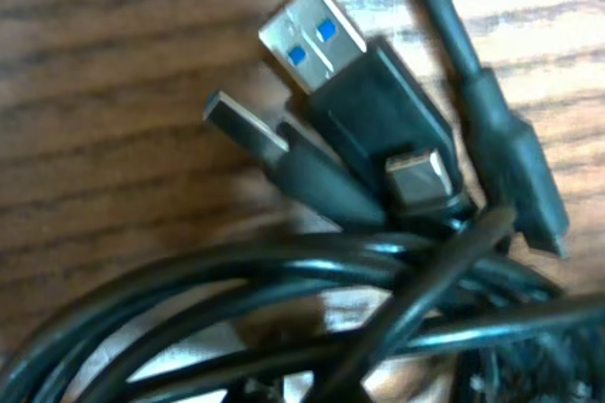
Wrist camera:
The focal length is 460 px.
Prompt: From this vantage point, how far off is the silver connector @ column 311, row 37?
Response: 7.2 cm

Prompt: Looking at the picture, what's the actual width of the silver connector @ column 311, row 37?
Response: 1.2 cm

